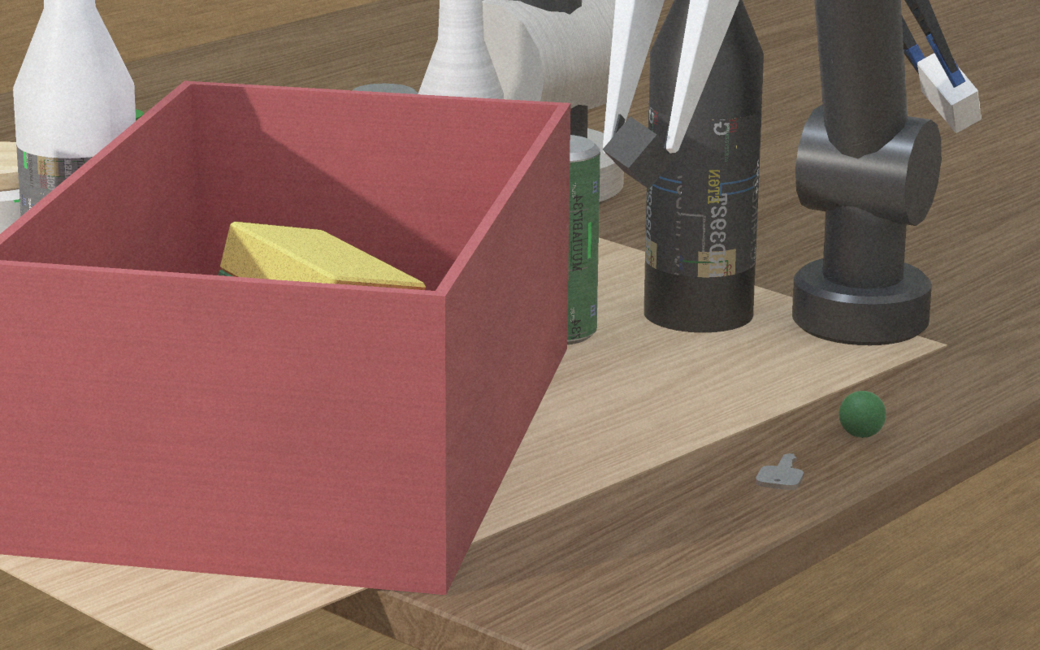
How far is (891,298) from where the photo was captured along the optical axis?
1764mm

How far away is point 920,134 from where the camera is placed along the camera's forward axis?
1.740m

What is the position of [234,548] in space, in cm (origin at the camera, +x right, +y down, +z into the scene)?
(-15.5, 12.1, 142.9)

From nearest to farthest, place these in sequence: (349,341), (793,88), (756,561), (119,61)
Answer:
(349,341)
(756,561)
(119,61)
(793,88)

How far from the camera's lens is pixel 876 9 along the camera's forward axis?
66.05 inches

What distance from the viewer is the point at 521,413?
1605mm

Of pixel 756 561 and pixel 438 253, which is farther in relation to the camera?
pixel 438 253

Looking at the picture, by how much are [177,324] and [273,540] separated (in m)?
0.130

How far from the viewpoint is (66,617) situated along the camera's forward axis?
11.100 feet

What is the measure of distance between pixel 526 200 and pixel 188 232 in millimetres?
295

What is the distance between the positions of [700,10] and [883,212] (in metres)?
0.351

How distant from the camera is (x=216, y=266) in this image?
5.855 ft

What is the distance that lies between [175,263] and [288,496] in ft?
1.201

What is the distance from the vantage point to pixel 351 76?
2.427 m

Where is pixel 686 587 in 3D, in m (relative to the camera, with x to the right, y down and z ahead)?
(0.090, 0.142, 1.428)

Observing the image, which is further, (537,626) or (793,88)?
(793,88)

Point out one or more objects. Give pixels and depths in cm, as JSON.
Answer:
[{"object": "ball", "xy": [862, 413], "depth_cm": 161.0}]

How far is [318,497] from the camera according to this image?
4.621 ft
